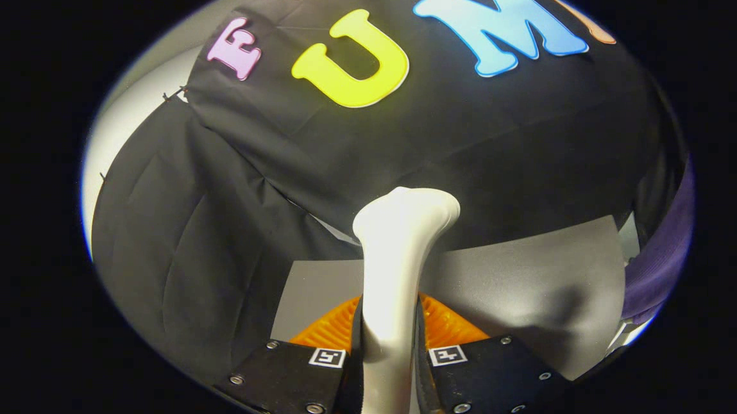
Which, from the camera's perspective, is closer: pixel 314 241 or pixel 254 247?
pixel 254 247

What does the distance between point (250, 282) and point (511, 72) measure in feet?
3.851

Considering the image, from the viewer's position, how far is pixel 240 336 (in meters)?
0.619

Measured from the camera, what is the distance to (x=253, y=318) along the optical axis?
70.1 centimetres

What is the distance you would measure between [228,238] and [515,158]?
3.380 ft

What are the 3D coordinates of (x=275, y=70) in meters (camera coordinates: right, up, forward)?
(-0.308, 0.492, 0.481)

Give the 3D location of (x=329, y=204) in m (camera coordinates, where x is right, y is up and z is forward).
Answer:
(-0.161, 0.011, 0.853)

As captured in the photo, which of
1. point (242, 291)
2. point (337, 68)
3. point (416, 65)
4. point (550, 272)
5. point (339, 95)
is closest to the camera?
point (550, 272)

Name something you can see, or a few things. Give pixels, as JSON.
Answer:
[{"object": "purple garment", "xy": [665, 250]}, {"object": "garment steamer", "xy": [396, 270]}]

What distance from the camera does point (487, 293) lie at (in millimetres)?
143

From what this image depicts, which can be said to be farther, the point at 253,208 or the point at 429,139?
the point at 253,208

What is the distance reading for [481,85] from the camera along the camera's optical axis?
0.364 meters

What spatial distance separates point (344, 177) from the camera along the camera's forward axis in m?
0.746

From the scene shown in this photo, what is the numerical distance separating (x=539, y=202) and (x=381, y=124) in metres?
0.549

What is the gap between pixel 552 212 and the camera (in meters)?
0.481

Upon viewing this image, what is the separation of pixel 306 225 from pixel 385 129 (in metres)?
0.566

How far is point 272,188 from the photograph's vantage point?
83.1 cm

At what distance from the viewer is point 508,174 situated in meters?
0.475
